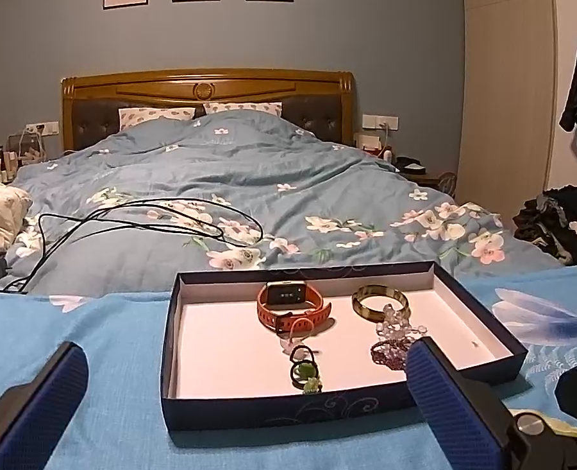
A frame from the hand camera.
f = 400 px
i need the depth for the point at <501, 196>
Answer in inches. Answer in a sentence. Seen from the camera, the point at <501, 196> lies at a depth of 86.9 inches.
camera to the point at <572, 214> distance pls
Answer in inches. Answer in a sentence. The depth of the point at <572, 214> is 55.5 inches.
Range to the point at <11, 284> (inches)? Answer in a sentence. The point at <11, 284> has a depth from the camera of 23.5 inches.
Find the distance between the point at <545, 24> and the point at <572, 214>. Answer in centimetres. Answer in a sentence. The distance from the point at <545, 24> to the point at <572, 214> is 104.0 centimetres.
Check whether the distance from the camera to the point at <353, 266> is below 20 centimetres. no
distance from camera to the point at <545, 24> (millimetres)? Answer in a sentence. In camera coordinates, the point at <545, 24> has a depth of 1565 millimetres.
